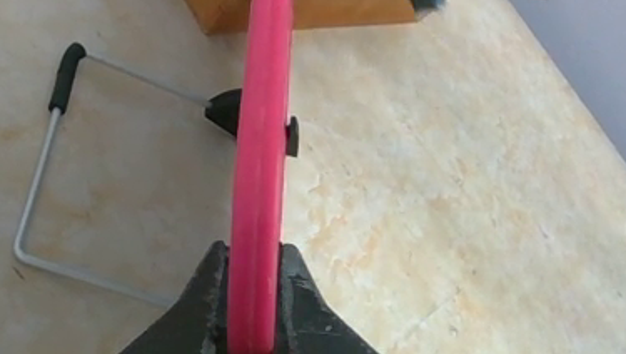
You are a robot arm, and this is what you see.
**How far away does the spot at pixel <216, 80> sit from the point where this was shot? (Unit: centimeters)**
51.7

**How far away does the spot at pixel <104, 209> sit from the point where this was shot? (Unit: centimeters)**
39.2

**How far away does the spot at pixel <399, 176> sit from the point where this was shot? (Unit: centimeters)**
61.7

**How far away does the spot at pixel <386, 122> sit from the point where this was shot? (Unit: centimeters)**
64.9

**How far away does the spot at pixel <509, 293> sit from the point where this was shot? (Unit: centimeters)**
63.6

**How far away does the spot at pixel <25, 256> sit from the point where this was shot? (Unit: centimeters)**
34.4

